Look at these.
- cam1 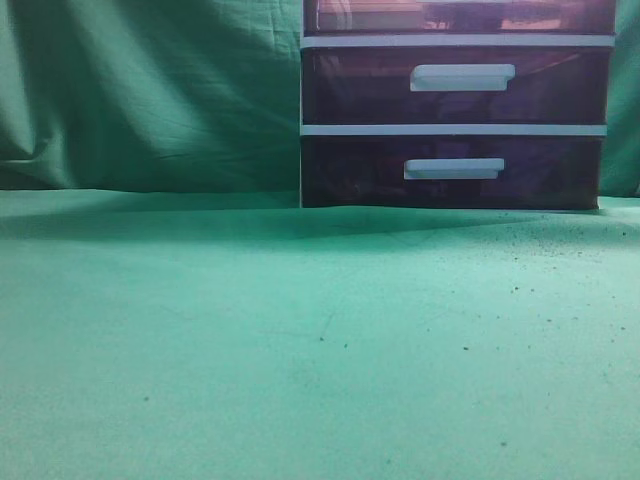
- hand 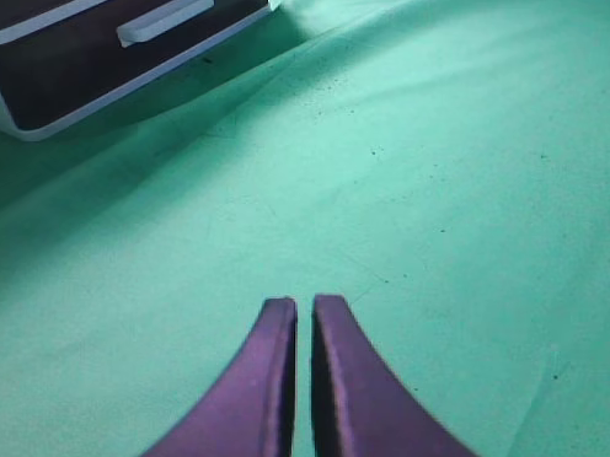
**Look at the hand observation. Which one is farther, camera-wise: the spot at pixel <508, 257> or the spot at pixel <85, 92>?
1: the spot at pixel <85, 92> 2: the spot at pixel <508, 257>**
1

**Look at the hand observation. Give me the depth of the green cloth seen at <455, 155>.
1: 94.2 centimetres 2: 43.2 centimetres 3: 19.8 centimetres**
2

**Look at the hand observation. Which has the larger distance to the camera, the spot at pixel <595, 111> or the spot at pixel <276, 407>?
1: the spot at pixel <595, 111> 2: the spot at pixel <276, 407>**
1

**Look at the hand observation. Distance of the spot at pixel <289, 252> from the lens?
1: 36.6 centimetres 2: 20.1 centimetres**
1

